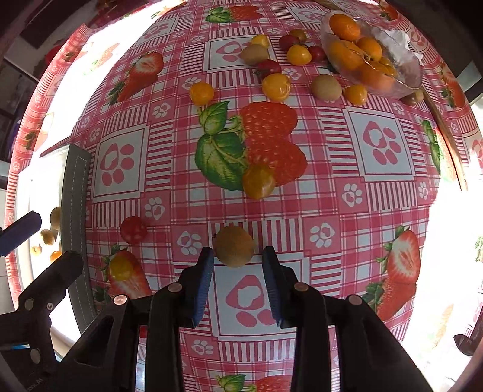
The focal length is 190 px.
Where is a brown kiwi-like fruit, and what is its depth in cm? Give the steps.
Pixel: (234, 247)
Edge pixels: (217, 232), (249, 260)
Size in the image = √((249 − 217)² + (260 − 232)²) = 43 px
Physical size ≈ 2.8 cm
Distance = focal length × physical size ÷ size in the image = 190 × 2.8 ÷ 43 = 12.4 cm
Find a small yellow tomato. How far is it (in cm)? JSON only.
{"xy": [275, 86], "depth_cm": 12.1}
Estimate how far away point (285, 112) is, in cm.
13.7
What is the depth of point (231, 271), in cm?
12.8
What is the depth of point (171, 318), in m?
0.06
